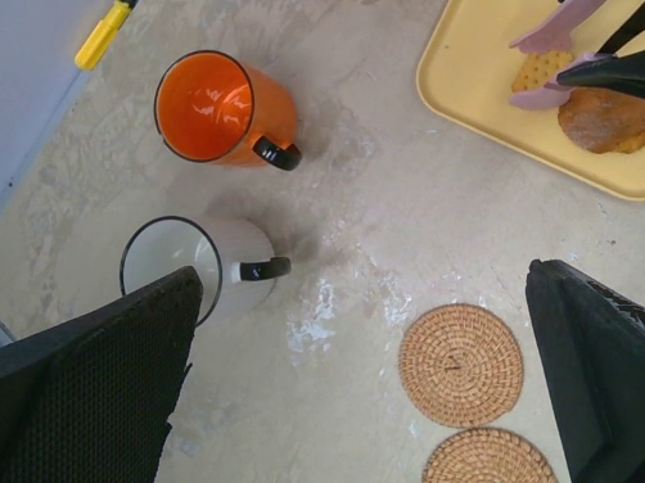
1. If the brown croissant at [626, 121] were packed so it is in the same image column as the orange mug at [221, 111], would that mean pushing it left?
Yes.
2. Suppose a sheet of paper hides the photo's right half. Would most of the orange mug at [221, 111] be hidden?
No.
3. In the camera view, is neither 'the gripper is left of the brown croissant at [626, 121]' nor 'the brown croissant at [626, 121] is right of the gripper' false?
Yes.
